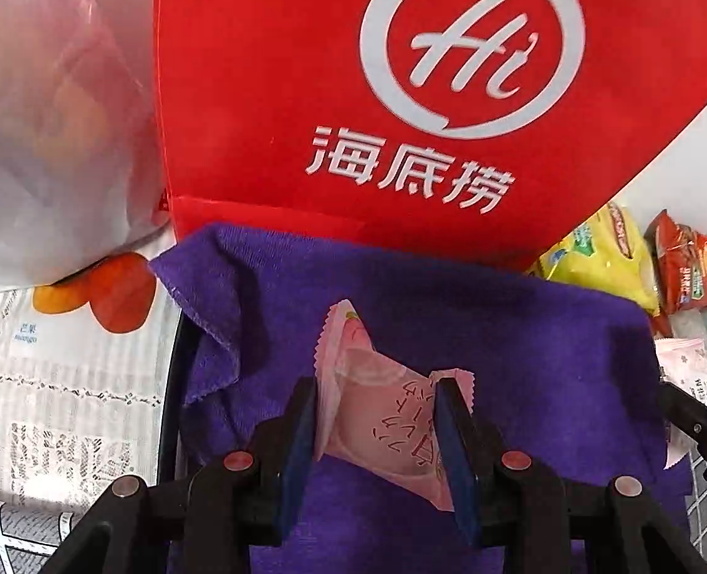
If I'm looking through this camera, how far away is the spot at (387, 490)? 6.6 in
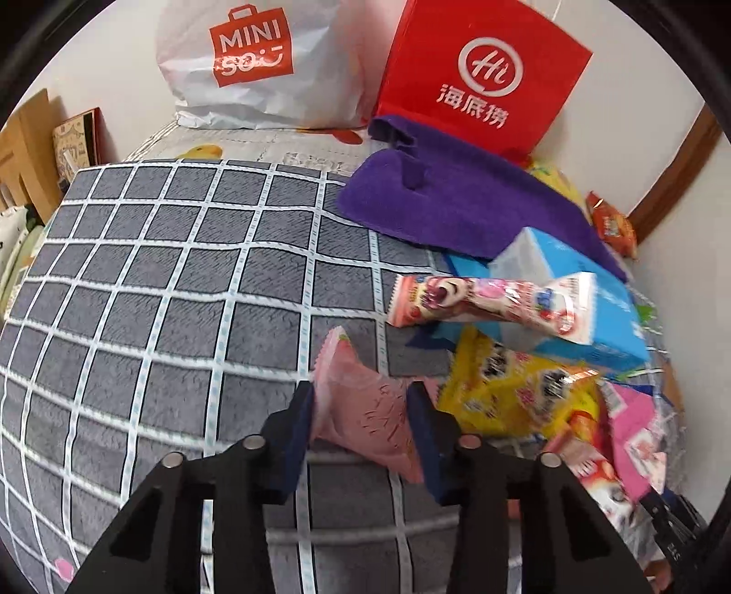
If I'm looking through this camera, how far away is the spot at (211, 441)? 4.1 in
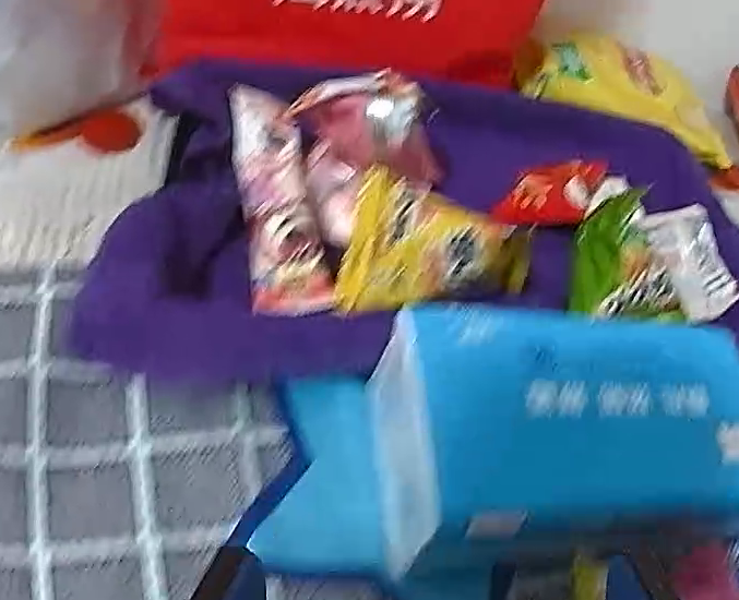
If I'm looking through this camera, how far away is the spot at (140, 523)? 8.8 in
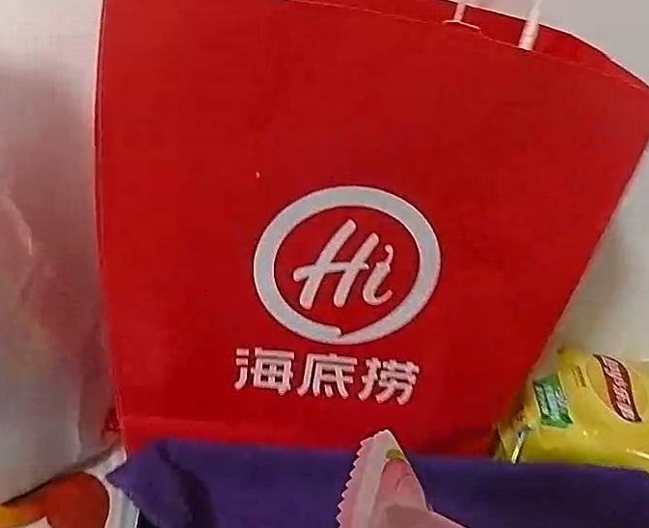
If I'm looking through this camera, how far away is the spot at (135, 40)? 7.9 in
